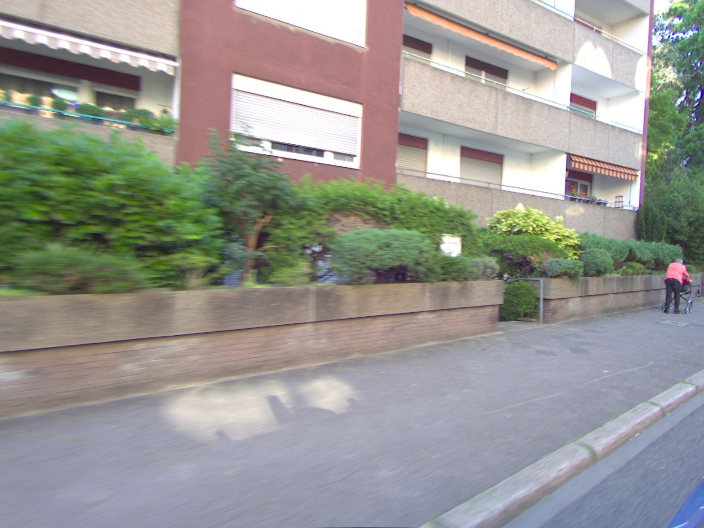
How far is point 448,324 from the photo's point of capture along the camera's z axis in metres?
6.84

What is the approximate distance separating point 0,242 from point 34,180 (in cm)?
55

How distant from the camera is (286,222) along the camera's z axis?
5.66m

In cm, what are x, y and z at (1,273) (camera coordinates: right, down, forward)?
(-294, 8, 378)

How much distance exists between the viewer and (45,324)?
3.63 m

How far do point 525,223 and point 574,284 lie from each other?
64.3 inches

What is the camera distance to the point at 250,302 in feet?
15.4

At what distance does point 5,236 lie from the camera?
3701 millimetres

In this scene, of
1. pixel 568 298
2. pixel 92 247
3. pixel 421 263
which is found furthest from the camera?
pixel 568 298

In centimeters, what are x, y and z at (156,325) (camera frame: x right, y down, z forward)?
(-181, 55, 413)

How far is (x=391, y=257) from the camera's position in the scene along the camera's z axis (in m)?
5.56

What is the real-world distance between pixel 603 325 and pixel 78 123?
9.22m

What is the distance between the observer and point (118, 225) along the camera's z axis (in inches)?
171

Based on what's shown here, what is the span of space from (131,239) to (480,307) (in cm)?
533

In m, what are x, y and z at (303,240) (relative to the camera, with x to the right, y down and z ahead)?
(-0.62, -0.30, 5.60)

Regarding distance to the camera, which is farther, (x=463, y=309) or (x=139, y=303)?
(x=463, y=309)

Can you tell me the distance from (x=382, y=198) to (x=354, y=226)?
91 cm

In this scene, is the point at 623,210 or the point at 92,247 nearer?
the point at 92,247

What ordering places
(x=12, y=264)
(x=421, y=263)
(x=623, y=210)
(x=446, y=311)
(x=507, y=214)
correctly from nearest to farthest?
(x=12, y=264) < (x=421, y=263) < (x=446, y=311) < (x=507, y=214) < (x=623, y=210)

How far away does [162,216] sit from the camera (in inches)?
174

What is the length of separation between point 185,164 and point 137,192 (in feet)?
11.9

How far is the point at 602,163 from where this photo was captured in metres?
14.5

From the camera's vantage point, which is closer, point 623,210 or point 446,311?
point 446,311
